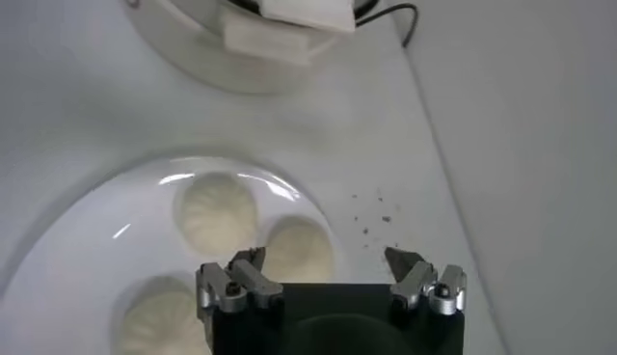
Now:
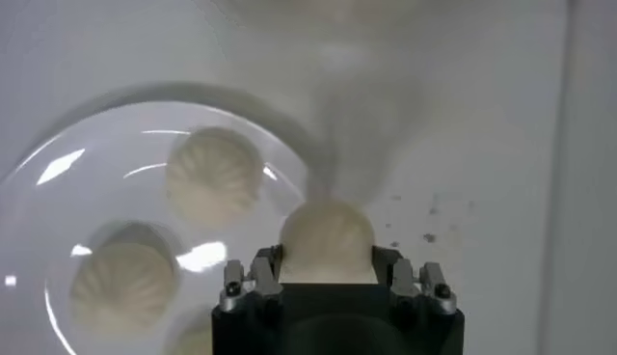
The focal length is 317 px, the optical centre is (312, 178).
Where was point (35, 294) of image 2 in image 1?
out of view
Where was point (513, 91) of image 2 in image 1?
[442, 86]
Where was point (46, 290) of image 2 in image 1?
out of view
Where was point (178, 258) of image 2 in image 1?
hidden
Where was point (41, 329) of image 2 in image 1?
out of view
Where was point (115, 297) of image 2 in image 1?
out of view
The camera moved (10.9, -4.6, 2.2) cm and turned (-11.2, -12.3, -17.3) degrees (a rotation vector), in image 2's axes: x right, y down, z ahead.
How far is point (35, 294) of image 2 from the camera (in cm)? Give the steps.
In image 1: out of view, so can't triangulate
Estimated depth ≈ 30.5 cm
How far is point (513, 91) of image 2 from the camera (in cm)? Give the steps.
In image 1: (442, 86)
Lens distortion: small
With the camera's turn undone = (442, 86) rotated by (11.2, 12.3, 17.3) degrees = (582, 62)
Disparity in x = 582 - 513 = 69 px
Pixels from centre = 582 - 312 = 270 px
Depth = (focal length · move right - pixels from centre · move ahead) / disparity = (317 · 10.9 - 270 · 2.2) / 69 = (3455.3 - 594) / 69 = 2861.3 / 69 = 41.5 cm
